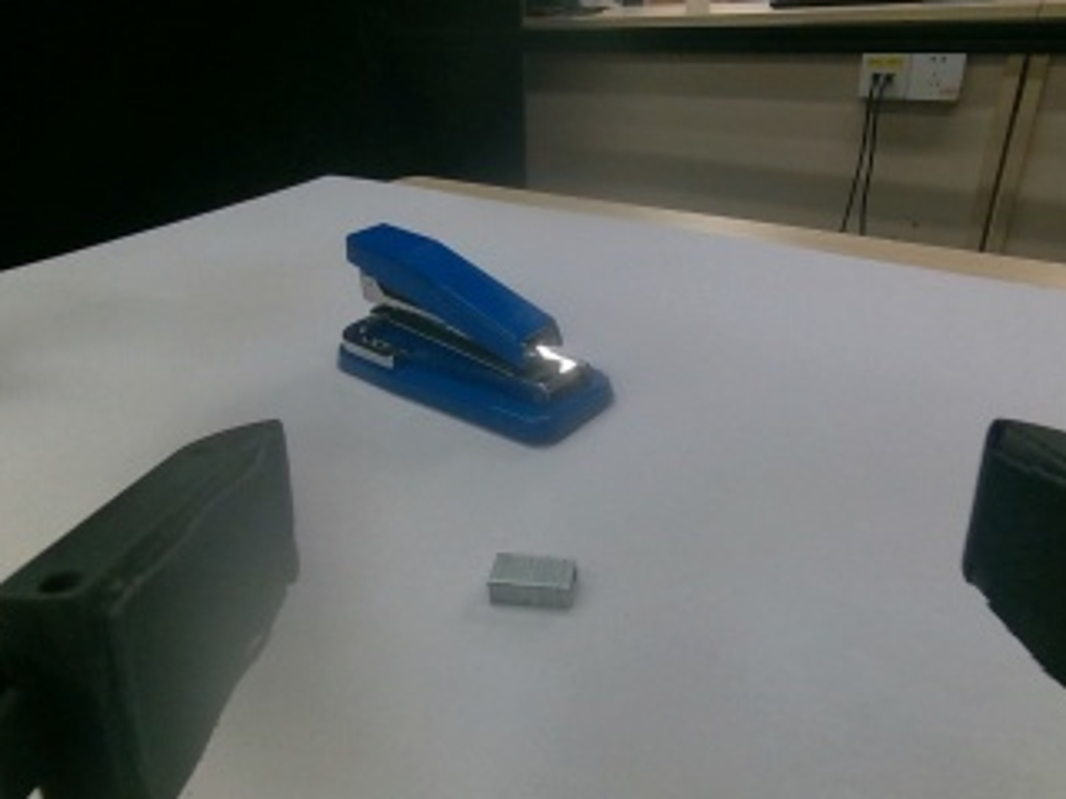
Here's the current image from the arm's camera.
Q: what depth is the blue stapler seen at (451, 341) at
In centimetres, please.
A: 30.7 centimetres.
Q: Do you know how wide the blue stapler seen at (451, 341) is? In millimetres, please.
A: 57 millimetres.
